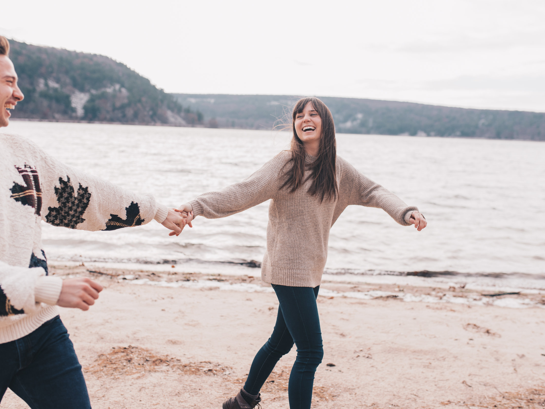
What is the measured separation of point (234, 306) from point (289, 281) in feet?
9.58

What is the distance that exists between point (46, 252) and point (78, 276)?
9.07ft

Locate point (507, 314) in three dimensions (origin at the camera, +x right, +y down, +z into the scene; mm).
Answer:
(3306, 1544, 5700)

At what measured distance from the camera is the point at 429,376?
3.88 meters

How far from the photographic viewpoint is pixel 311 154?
9.92 feet

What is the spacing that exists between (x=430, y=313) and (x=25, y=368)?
503 cm

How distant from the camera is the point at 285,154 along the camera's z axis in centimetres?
304

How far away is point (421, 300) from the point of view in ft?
20.8

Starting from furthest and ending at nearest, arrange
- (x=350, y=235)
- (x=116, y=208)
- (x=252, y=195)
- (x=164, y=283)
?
1. (x=350, y=235)
2. (x=164, y=283)
3. (x=252, y=195)
4. (x=116, y=208)

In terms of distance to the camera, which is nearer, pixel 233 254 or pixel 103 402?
pixel 103 402

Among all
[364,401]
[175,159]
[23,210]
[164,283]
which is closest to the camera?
[23,210]

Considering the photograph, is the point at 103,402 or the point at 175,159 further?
the point at 175,159

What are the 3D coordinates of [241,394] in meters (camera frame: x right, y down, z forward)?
(-0.24, 1.46, 3.14)

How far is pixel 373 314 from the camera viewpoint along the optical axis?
5.45 meters

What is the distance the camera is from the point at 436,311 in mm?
5705

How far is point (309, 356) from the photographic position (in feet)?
8.81

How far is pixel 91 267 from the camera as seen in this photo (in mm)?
7132

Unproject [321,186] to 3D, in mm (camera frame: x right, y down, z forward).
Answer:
(352, -131, 2914)

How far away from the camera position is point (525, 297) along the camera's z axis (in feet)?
22.2

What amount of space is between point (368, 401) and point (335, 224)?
32.2ft

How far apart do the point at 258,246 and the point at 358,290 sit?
3.51 m

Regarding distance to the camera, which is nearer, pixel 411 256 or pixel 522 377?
pixel 522 377

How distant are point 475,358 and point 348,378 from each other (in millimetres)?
1486
